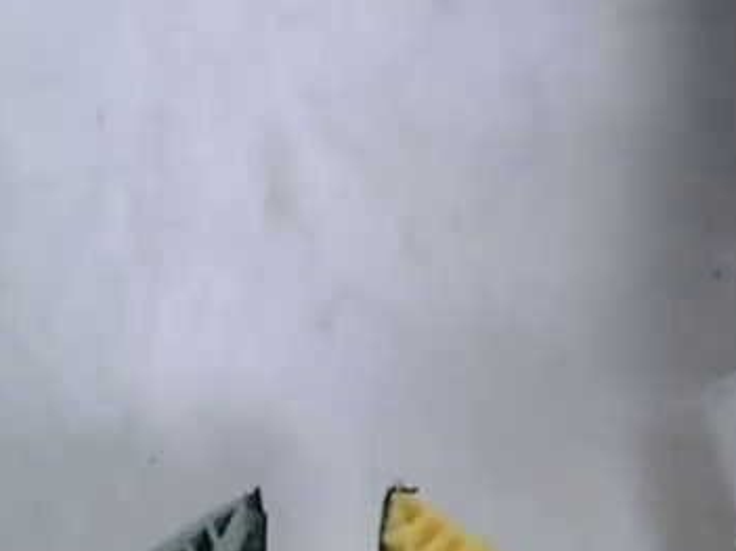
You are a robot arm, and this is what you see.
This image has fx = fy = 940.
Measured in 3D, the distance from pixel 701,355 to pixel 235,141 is 98 mm.
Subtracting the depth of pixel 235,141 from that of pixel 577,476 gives -31 mm.
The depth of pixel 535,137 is 188 mm.
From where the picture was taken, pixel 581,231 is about 180 mm away.
